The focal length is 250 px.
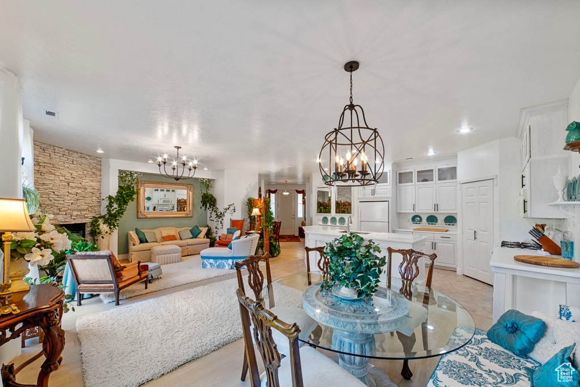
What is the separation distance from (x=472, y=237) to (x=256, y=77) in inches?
198

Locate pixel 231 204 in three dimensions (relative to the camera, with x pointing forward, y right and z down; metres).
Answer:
(7.78, -1.82, 0.34)

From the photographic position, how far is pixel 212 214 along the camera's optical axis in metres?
8.21

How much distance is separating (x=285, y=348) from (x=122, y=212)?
6.23 m

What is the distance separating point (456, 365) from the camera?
1597 mm

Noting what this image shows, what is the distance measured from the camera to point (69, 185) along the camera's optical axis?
5262 mm

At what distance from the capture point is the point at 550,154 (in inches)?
108

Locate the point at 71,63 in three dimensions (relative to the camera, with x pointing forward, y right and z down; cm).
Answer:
(198, -174, -103)

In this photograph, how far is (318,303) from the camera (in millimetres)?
1785

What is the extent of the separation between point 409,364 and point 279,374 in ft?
4.91

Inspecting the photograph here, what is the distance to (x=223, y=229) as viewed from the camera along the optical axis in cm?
776

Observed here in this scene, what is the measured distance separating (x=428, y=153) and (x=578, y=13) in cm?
398

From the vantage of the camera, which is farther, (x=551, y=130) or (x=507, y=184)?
(x=507, y=184)

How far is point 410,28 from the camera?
1541 mm

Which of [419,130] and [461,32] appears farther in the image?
[419,130]

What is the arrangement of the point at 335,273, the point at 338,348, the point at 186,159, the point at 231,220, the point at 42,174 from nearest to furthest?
the point at 338,348 < the point at 335,273 < the point at 42,174 < the point at 186,159 < the point at 231,220

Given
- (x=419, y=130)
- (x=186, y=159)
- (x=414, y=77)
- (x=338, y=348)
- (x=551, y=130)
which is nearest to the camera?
(x=338, y=348)

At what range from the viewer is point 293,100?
8.67 feet

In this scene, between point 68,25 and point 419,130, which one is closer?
point 68,25

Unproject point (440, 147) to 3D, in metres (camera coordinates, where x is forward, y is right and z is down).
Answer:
(4.70, 2.85, -0.88)

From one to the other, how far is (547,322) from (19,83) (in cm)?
466

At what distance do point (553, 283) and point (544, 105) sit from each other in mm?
1877

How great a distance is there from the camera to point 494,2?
1.36m
